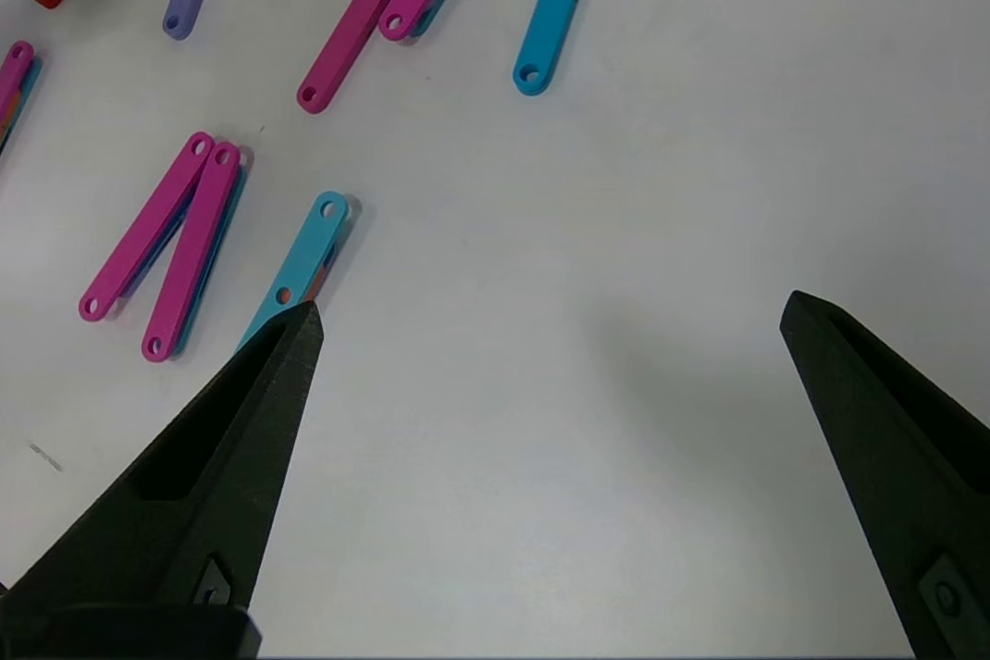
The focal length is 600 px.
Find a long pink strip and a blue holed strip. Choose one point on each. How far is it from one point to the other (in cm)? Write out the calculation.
Long pink strip: pixel (129, 255), depth ≈ 34.8 cm
Blue holed strip: pixel (34, 68), depth ≈ 41.8 cm
Difference in the image plane ≈ 18.0 cm
Depth difference = 41.8 - 34.8 = 7.0 cm
Distance = sqrt(difference in the image plane^2 + depth difference^2) = sqrt(18.0^2 + 7.0^2) = 19.3 cm
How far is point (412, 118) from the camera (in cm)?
31.9
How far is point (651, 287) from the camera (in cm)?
26.6
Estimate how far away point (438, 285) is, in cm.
29.7
